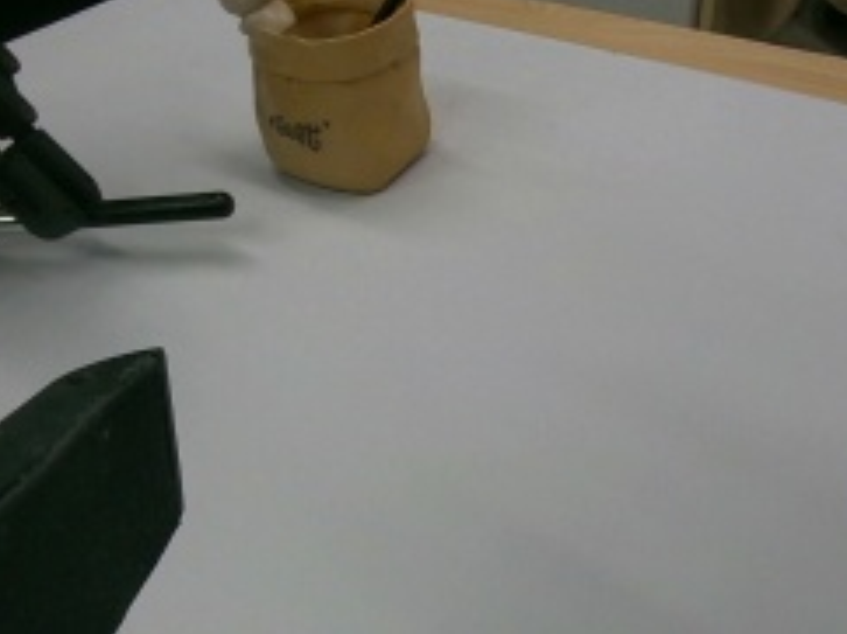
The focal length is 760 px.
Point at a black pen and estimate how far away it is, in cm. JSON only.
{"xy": [383, 8], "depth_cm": 33.9}
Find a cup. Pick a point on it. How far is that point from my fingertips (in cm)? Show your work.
Where the fingertips would meet: at (516, 372), depth ≈ 11.2 cm
Cup: at (337, 71), depth ≈ 32.0 cm
Forward = object depth - fingertip depth = 32.0 - 11.2 = 20.8 cm
Right of the fingertips ≈ -5.9 cm
Down from the fingertips ≈ -11.4 cm
Total distance = √(forward² + right² + down²) = √(20.8² + (-5.9)² + (-11.4)²) = 24.4 cm
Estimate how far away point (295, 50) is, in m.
0.32
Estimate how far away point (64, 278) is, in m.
0.34
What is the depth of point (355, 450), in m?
0.25
